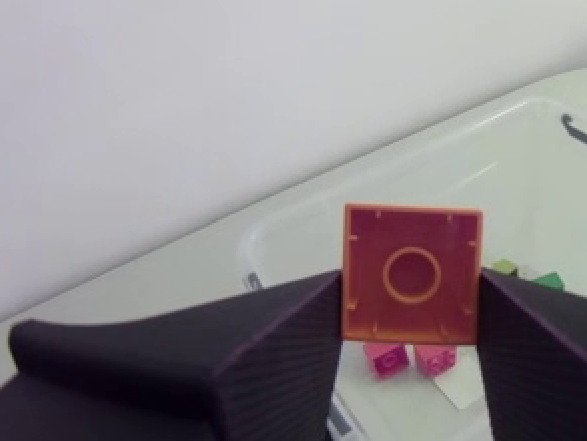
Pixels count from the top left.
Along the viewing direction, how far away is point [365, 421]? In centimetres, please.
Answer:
35.4 cm
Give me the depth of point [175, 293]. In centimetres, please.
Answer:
52.2 cm
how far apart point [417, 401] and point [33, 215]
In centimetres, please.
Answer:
48.1 cm
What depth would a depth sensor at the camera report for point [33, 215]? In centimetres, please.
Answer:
50.9 cm
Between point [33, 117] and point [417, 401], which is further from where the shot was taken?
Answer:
point [33, 117]
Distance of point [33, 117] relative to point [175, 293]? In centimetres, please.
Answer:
25.9 cm
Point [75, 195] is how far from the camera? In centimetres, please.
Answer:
51.8 cm
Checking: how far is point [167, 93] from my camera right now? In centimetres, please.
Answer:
49.7 cm
